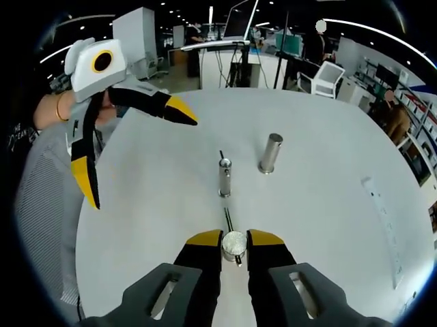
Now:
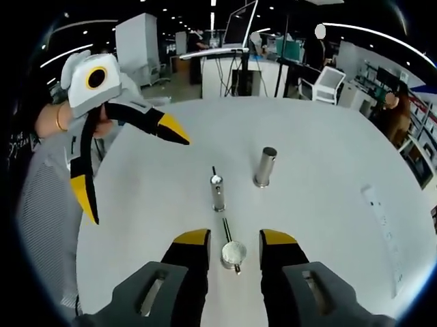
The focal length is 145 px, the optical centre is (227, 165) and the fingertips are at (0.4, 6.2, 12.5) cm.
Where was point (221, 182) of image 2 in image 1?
[230, 166]
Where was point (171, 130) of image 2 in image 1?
[179, 111]
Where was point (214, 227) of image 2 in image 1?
[221, 214]
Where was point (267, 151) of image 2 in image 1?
[273, 137]
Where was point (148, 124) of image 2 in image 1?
[154, 107]
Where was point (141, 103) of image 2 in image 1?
[147, 86]
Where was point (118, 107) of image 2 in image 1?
[123, 92]
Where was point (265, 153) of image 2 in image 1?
[272, 139]
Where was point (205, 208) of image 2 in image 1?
[210, 195]
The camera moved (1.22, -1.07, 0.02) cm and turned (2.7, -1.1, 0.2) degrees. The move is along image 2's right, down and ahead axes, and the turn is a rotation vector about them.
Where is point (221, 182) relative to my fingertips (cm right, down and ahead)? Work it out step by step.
In image 1: (230, 166)
Lens distortion: small
Corrected for the turn = (230, 166) rotated by (-2.7, 1.1, -0.2) degrees = (233, 173)
Shift in x = 233 - 221 = 12 px
Pixels from centre = 233 - 227 = 6 px
Depth = (focal length × move right - pixels from centre × move ahead) / shift = (145 × 1.22 - 6 × 0.02) / 12 = (176.9 - 0.12) / 12 = 176.78 / 12 = 14.7 cm
Right of the camera = (x - centre x) × depth / focal length = (221 - 227) × 14.7 / 145 = -0.6 cm
Down from the camera = (y - centre y) × depth / focal length = (182 - 165) × 14.7 / 145 = 1.7 cm
Offset = (right, down, depth) - fingertips = (-0.6, 1.7, 14.7) - (0.4, 6.2, 12.5) = (-1.0, -4.5, 2.2) cm
Between the fingers? no
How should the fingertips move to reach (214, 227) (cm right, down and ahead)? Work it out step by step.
In image 1: (221, 214)
Lens distortion: small
Corrected for the turn = (221, 214) rotated by (-2.7, 1.1, -0.2) degrees = (224, 222)
Shift in x = 224 - 214 = 10 px
Pixels from centre = 224 - 227 = -3 px
Depth = (focal length × move right - pixels from centre × move ahead) / shift = (145 × 1.22 - (-3) × 0.02) / 10 = (176.9 - (-0.06)) / 10 = 176.96 / 10 = 17.7 cm
Right of the camera ≈ -1.7 cm
Down from the camera ≈ 8.1 cm
Offset = (right, down, depth) - fingertips = (-1.7, 8.1, 17.7) - (0.4, 6.2, 12.5) = (-2.1, 1.9, 5.2) cm
Between the fingers? no
